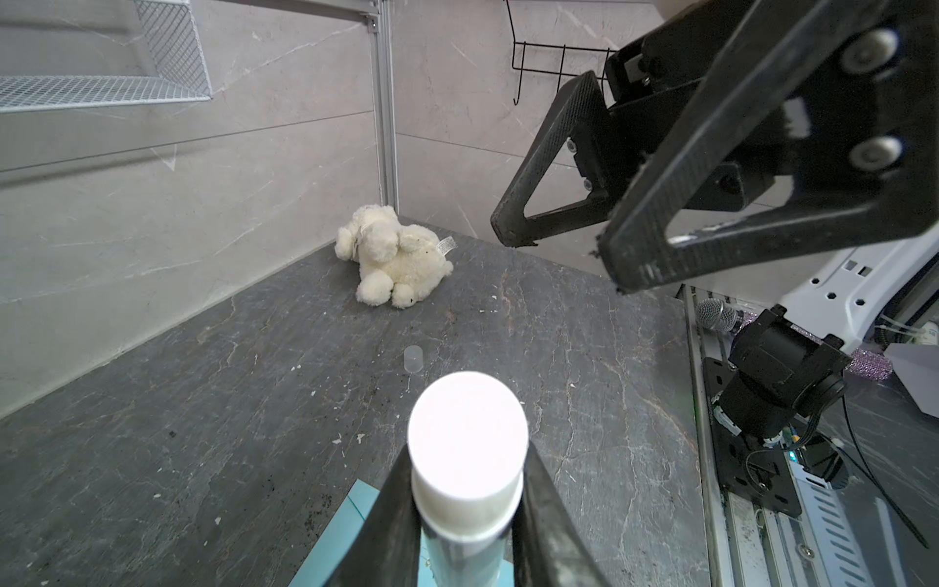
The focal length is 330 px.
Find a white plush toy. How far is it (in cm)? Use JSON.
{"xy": [399, 255], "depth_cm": 53.0}
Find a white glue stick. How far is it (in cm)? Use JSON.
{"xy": [467, 426], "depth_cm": 6.2}
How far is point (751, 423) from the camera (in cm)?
37.7
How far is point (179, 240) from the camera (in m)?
0.49
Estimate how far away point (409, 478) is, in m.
0.08
